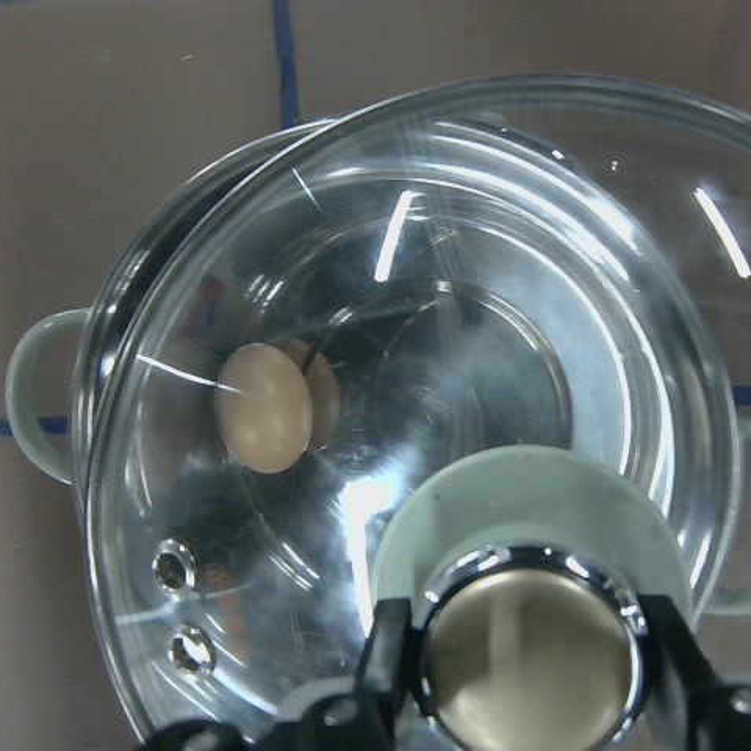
<question>To put the egg at 262,398 on the opposite side of the lid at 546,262 in the camera's view, should it be moved left or right?</question>
<answer>right</answer>
<question>If only the right half of the picture were blacked out, would the lid be mostly blacked out too?</question>
<answer>yes</answer>
<question>To slide the egg at 262,398 toward the centre of the photo, which side of it should you push on, left or right?</question>
<answer>left</answer>
